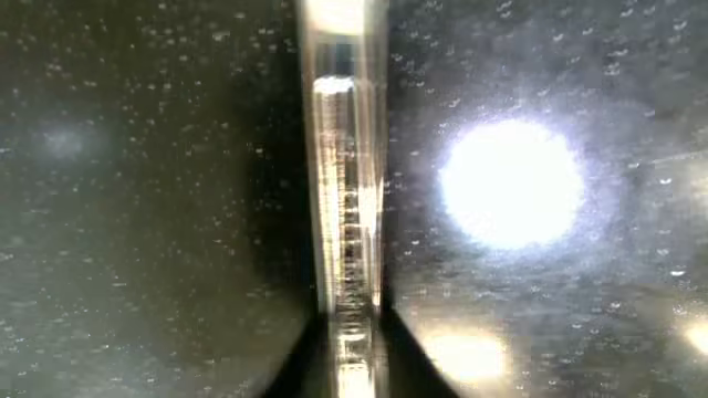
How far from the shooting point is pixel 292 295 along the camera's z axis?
3.79 inches

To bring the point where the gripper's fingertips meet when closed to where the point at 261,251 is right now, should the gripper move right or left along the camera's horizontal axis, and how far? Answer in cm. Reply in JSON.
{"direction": "left", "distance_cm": 2.2}

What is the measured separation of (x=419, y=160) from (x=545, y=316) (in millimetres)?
58

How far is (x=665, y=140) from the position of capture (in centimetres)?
8.4

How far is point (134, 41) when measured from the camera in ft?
0.25

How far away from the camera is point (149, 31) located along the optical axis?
7.5 centimetres

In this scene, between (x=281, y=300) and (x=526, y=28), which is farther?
(x=281, y=300)

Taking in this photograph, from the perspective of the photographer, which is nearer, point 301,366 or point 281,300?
point 301,366

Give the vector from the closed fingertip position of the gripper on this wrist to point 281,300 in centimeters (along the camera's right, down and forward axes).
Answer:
(-1.8, -0.9, 0.0)

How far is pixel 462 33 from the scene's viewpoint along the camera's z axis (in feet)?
0.25

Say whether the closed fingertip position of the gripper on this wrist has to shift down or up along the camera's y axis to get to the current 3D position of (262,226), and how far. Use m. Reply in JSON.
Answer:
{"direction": "up", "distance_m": 0.029}

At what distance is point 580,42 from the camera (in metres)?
0.08

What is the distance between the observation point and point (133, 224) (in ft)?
0.29

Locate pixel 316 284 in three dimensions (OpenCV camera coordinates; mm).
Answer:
(-8, 23, 96)

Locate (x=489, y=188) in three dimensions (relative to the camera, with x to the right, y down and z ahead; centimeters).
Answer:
(3.4, -0.3, 8.6)

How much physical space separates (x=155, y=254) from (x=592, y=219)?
0.11m

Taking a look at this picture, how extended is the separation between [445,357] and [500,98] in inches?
2.85

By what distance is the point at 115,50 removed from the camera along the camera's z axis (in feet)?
0.25

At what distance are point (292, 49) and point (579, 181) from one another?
0.242 ft

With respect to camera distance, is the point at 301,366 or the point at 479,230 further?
the point at 479,230

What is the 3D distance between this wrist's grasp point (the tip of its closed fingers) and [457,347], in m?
0.03

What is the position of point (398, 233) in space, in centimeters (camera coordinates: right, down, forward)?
(1.3, 0.8, 9.0)

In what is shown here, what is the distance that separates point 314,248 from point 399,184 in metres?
0.03

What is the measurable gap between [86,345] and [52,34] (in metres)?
0.08

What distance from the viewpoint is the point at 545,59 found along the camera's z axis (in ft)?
0.26
